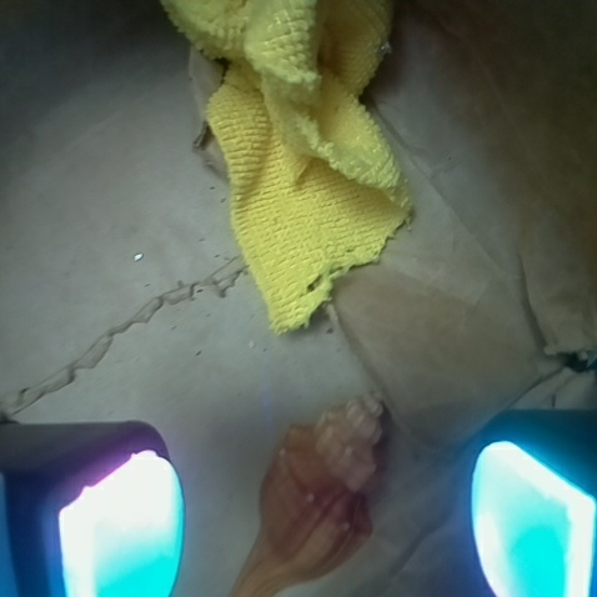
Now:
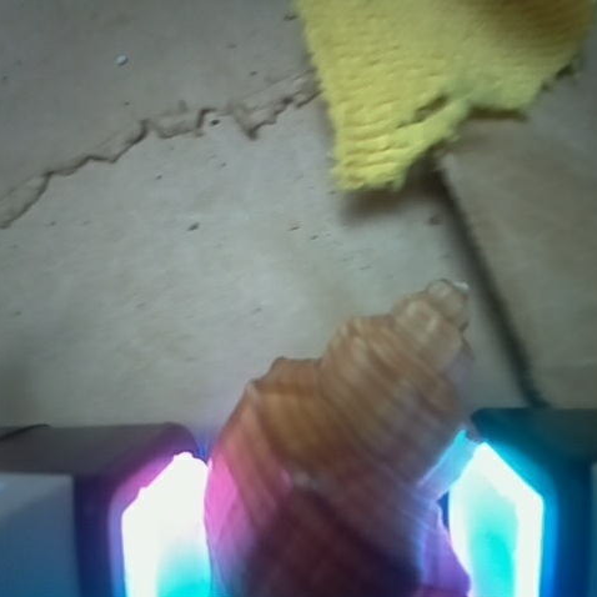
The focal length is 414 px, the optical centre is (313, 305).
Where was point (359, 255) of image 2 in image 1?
[290, 356]
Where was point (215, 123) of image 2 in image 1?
[200, 291]
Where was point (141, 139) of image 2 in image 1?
[160, 307]
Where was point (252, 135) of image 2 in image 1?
[222, 295]
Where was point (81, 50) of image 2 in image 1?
[111, 251]
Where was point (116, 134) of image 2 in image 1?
[145, 304]
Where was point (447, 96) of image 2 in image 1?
[322, 277]
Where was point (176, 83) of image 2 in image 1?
[173, 267]
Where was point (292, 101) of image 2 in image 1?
[242, 271]
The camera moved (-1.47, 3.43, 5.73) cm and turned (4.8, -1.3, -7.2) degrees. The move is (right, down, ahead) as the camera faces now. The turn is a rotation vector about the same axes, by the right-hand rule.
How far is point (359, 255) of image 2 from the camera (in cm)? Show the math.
Same point in image 1: (290, 356)
Lens distortion: small
Without the rotation = (290, 356) rotated by (-4.8, 1.3, 7.2) degrees = (291, 389)
Disparity in y = 389 − 255 = 134 px
Pixels from centre = 389 − 305 = 84 px
Depth = (focal length × move down − pixels from centre × move ahead) / disparity = (414 × 3.43 − 84 × 5.73) / 134 = (1420.02 − 481.32) / 134 = 938.7 / 134 = 7.0 cm
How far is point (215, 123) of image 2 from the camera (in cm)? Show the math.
Same point in image 1: (200, 291)
Lens distortion: small
Without the rotation = (200, 291) rotated by (-4.8, 1.3, 7.2) degrees = (211, 312)
Disparity in y = 312 − 123 = 189 px
Pixels from centre = 312 − 305 = 7 px
Depth = (focal length × move down − pixels from centre × move ahead) / disparity = (414 × 3.43 − 7 × 5.73) / 189 = (1420.02 − 40.11) / 189 = 1379.91 / 189 = 7.3 cm
